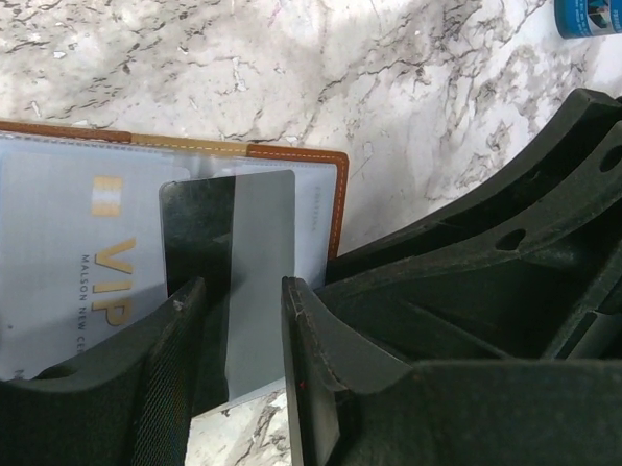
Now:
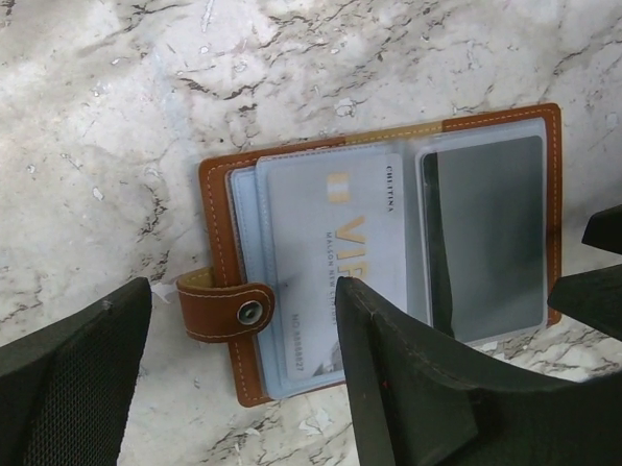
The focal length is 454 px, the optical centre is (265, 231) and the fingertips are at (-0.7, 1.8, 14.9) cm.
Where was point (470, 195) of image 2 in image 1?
[264, 229]
